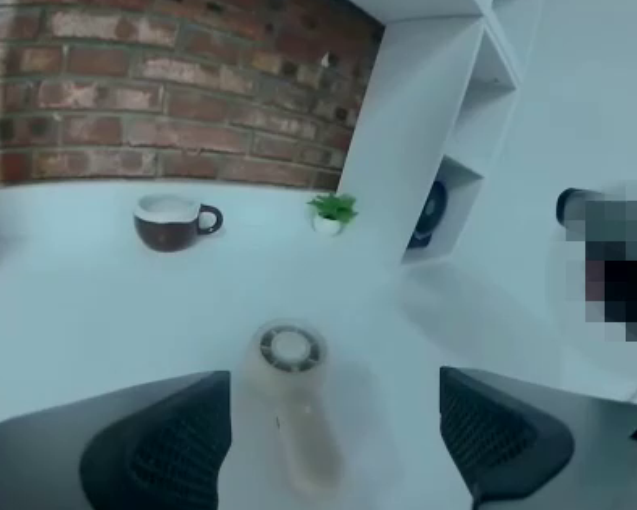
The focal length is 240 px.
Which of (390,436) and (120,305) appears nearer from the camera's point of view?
(390,436)

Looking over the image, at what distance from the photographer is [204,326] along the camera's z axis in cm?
27.3

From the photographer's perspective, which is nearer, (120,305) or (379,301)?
(120,305)

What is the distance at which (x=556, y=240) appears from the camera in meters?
0.474

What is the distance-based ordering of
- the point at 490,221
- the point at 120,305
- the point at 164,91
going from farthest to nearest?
1. the point at 490,221
2. the point at 164,91
3. the point at 120,305

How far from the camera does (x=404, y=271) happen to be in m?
0.518

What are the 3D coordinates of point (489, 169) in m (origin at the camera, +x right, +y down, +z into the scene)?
(0.446, -0.229, 0.539)

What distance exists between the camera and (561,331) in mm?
473

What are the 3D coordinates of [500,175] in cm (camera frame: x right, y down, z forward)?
(50.6, -22.5, 56.4)

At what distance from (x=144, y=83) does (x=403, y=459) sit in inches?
25.88

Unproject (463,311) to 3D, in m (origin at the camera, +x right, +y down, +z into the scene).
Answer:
(0.288, 0.115, 0.436)

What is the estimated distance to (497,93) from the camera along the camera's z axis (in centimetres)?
47.7

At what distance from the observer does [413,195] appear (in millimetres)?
440

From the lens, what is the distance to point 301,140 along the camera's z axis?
0.588m

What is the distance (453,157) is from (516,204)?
0.316 m

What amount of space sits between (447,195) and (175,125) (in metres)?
0.638

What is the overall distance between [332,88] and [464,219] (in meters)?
0.500

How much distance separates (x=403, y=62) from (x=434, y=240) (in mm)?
481

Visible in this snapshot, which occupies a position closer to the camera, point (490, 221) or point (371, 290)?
point (371, 290)

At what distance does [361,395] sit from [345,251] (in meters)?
0.328

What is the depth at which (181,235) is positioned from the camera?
14.32 inches

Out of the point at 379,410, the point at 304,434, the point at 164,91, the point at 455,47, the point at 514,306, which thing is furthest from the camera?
the point at 514,306

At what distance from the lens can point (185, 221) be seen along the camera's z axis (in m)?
0.353
